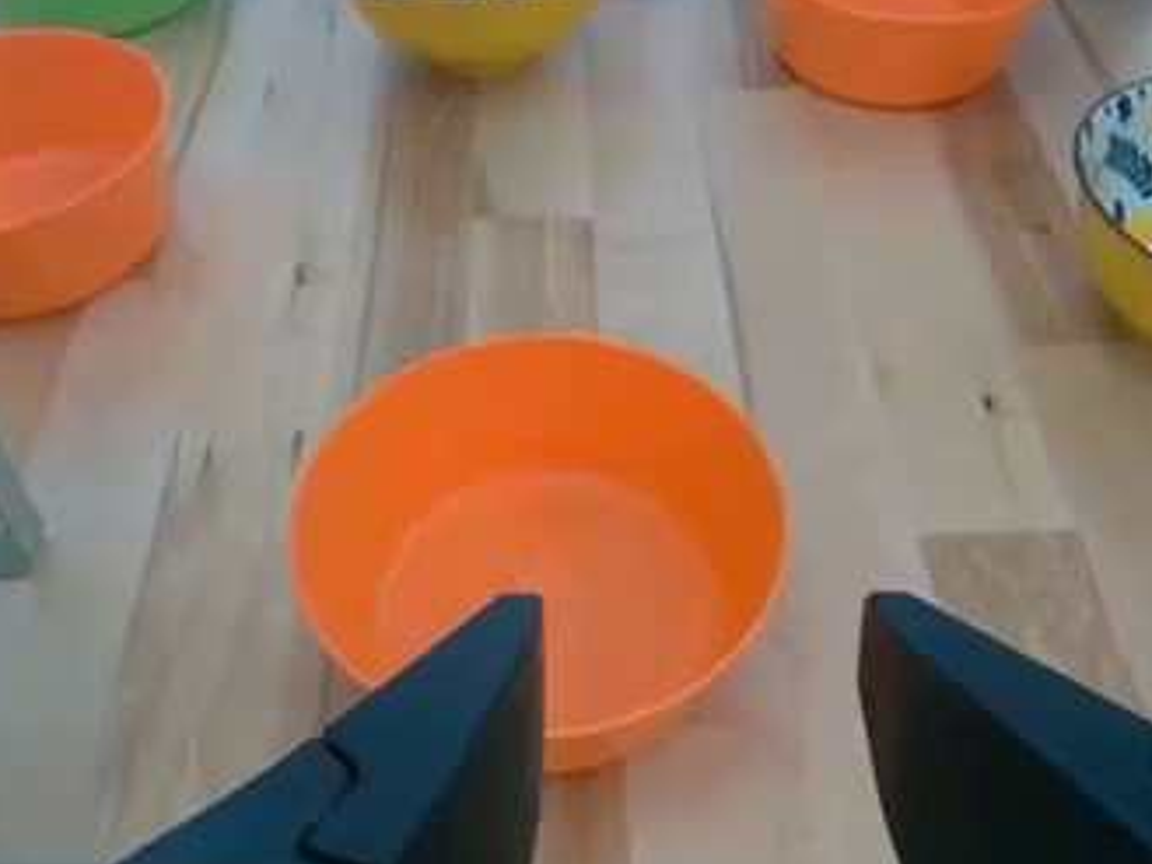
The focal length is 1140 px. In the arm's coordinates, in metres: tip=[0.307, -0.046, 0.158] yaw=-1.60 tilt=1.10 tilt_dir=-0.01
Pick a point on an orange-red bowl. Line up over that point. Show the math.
Orange-red bowl: at (537, 536)
Where the gripper would land: below the image
Offset right in the image ≈ -0.037 m
Offset up in the image ≈ 0.139 m
Image right, in the arm's axes = (cos(yaw), sin(yaw)) = (cos(-1.60), sin(-1.60)) = (-0.029, -1.000)
Image up, in the arm's axes = (-sin(yaw), cos(yaw)) = (1.000, -0.029)
Move = offset right · image right + offset up · image up = -0.037 · (-0.029, -1.000) + 0.139 · (1.000, -0.029) = (0.140, 0.033) m
Goal = tip + move = (0.307, -0.046) + (0.140, 0.033) = (0.447, -0.013) m
Distance to move = √(0.140² + 0.033²) = 0.144 m
Lined up before moving (within 0.02 m)? 0.144 ≥ 0.02, so no
